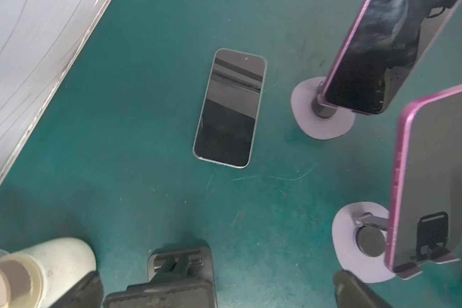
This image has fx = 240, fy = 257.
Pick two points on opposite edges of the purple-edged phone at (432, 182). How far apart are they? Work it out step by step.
Physical size ~ 15.0 cm
Edge pixels: (411, 273), (455, 86)
Size in pixels = sqrt((455 - 411)**2 + (273 - 86)**2) = 192 px
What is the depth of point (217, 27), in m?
0.349
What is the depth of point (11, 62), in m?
0.288
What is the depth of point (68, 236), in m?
0.272
